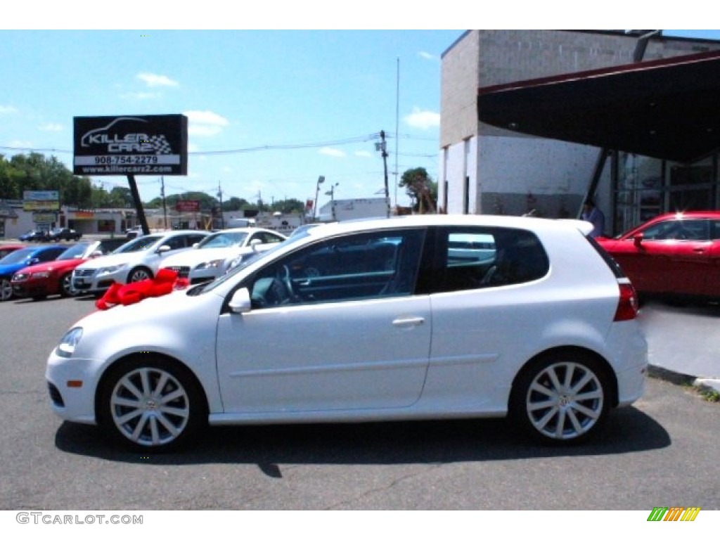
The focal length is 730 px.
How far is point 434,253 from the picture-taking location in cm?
525

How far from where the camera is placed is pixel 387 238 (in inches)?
210

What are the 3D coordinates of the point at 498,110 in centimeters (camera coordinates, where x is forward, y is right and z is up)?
(1480, 279, 323)

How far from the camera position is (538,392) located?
518cm

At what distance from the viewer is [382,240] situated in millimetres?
5336

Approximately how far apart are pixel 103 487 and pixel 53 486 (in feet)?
1.05

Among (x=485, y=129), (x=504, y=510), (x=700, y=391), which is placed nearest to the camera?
(x=504, y=510)

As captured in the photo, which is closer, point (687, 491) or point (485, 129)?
point (687, 491)

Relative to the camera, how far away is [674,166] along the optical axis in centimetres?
2194

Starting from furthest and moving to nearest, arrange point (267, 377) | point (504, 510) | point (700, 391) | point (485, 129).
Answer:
point (485, 129)
point (700, 391)
point (267, 377)
point (504, 510)

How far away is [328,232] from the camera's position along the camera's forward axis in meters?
5.36

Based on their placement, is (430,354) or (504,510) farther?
(430,354)

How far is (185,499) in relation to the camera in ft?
14.2

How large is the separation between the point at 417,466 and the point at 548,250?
181 cm

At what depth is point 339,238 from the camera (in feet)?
17.5

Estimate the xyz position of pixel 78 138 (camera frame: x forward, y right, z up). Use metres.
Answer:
(27.61, -10.61, 4.94)

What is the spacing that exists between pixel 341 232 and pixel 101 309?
2078 mm

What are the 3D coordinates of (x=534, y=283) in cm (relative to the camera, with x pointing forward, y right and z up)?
(521, 124, -9)

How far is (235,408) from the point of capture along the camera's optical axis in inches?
199

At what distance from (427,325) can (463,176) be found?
22.4 m

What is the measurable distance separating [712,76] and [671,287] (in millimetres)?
3851

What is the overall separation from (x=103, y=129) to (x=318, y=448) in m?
25.2

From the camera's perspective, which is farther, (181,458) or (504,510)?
(181,458)
